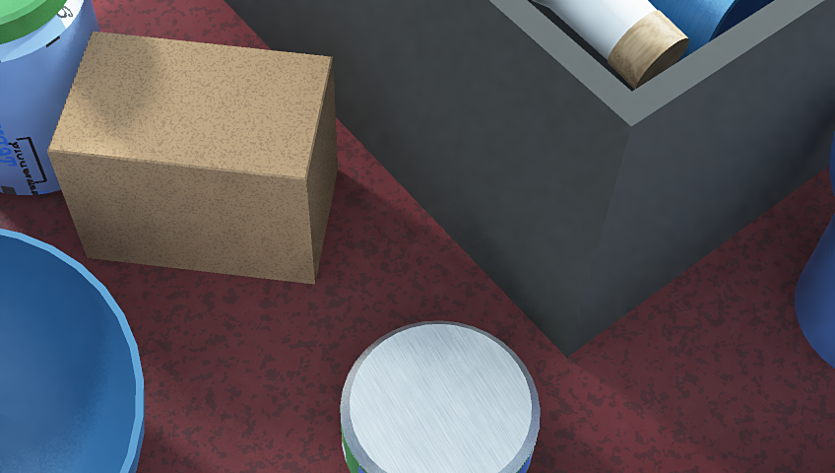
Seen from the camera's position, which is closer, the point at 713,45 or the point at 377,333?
the point at 713,45

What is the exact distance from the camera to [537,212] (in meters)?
0.501

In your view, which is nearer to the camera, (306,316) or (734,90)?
(734,90)

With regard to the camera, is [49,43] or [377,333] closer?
[49,43]

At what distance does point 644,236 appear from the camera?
50.4 centimetres

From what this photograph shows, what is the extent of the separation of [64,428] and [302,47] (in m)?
0.228

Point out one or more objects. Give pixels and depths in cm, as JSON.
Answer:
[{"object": "can", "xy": [439, 404], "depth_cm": 49.8}]

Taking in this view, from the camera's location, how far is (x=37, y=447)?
1.691ft

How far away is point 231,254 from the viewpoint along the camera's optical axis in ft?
1.826

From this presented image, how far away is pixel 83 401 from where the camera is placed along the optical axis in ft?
1.690

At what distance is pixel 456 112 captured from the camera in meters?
0.513

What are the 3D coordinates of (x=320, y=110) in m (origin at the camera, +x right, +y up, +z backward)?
(-0.043, 0.055, -0.522)

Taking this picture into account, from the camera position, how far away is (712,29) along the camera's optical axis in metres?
0.513

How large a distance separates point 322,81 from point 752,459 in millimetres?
256

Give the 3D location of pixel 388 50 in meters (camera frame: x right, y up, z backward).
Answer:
(-0.013, 0.084, -0.536)

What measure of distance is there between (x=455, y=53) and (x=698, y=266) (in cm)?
18.0

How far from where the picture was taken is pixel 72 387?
20.44 inches

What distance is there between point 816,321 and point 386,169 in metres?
0.223
